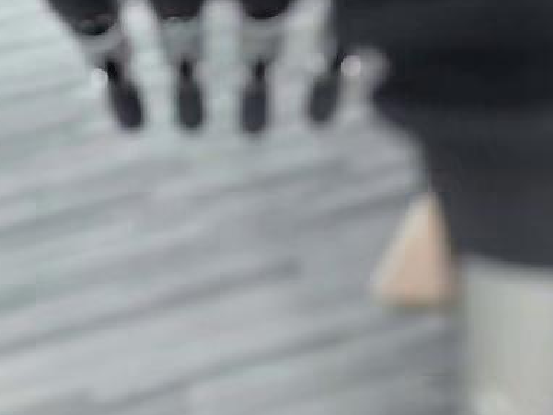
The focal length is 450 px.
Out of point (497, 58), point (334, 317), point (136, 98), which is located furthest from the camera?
point (334, 317)

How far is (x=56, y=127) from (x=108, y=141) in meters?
0.097

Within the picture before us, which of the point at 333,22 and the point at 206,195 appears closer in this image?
the point at 333,22

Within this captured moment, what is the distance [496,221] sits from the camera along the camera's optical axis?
96mm

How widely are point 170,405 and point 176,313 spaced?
0.116m

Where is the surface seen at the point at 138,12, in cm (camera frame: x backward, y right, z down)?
(-91.1, -26.4, -36.4)

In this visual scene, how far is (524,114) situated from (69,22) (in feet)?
0.319

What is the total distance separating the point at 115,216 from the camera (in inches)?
25.03

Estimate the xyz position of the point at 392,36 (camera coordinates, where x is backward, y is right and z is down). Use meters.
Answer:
(-0.084, 0.019, -0.028)

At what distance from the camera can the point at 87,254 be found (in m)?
0.597

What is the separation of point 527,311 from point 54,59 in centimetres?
90.5

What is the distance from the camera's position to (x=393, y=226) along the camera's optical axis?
63.6 centimetres

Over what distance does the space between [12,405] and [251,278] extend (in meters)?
0.328

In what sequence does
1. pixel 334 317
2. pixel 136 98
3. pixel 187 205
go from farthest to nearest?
pixel 187 205
pixel 334 317
pixel 136 98

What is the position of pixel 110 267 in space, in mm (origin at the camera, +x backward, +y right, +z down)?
(-586, -225, 79)

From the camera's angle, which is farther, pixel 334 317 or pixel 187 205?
pixel 187 205

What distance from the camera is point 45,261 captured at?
58.8 cm

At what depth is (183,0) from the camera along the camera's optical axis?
111 millimetres

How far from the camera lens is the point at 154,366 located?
19.92 inches

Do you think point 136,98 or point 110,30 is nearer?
point 110,30

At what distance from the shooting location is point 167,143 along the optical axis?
720mm

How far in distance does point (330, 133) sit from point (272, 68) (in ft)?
1.966

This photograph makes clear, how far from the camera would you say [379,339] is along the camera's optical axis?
538mm
